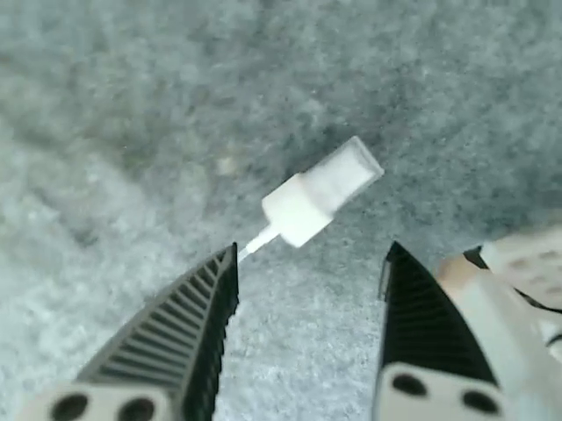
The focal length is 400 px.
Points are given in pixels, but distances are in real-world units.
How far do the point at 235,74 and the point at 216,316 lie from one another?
8.7 centimetres

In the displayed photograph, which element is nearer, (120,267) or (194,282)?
(194,282)

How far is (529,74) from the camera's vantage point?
0.134 meters

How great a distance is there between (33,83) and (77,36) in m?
0.027

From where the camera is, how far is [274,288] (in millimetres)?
181

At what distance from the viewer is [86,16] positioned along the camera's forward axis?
14.2 cm

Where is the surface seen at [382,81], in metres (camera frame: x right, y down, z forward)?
(0.036, -0.047, 0.141)

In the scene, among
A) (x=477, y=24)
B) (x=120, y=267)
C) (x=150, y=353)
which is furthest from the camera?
(x=120, y=267)

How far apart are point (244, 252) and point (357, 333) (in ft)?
0.219

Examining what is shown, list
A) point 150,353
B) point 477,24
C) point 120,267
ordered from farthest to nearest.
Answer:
point 120,267
point 477,24
point 150,353

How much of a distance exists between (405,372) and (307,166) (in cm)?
9.4

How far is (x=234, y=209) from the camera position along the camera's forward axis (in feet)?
0.543

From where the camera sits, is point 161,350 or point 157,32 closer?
point 161,350

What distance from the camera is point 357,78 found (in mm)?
141

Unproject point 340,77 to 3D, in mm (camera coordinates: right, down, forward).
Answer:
(22, -48, 142)

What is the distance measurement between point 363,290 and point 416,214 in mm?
42

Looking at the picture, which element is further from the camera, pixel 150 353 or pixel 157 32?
pixel 157 32

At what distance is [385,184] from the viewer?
0.155 meters

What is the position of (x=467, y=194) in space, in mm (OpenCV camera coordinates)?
(72, -7, 153)

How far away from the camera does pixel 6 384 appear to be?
23.0cm

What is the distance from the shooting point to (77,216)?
6.85 inches

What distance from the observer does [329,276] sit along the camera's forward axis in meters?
0.174

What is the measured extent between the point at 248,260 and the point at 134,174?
0.060 m
